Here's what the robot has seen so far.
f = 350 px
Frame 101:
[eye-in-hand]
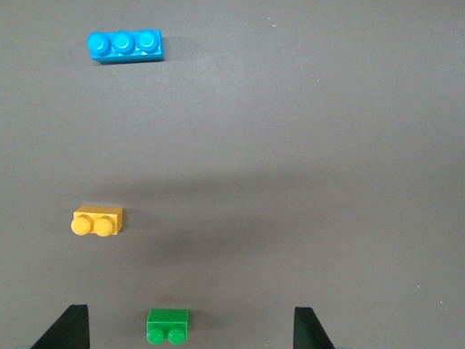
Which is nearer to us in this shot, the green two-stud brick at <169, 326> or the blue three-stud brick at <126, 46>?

the blue three-stud brick

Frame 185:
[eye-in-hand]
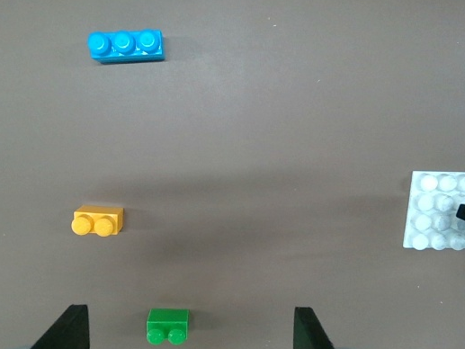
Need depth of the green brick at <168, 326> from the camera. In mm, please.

525 mm

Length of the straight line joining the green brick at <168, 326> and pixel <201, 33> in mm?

440 mm

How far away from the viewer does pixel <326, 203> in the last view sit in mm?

556 mm

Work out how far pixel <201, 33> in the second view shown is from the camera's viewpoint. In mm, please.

496 mm

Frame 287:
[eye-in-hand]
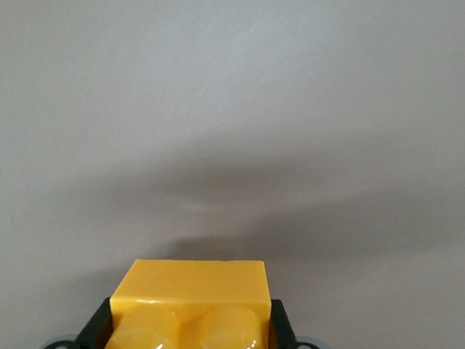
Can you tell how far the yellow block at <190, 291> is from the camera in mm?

133 mm

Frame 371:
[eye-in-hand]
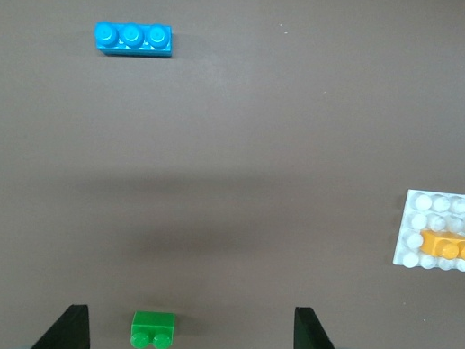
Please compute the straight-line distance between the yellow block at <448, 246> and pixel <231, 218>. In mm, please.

329 mm

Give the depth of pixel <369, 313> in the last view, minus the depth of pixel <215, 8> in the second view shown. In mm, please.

102 mm

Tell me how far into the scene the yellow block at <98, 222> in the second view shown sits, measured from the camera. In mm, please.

475 mm

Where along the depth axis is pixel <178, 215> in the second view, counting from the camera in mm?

538 mm

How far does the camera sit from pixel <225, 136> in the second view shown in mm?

525 mm

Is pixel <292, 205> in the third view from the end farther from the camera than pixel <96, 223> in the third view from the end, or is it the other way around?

pixel <292, 205> in the third view from the end

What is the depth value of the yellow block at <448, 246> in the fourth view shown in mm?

535 mm

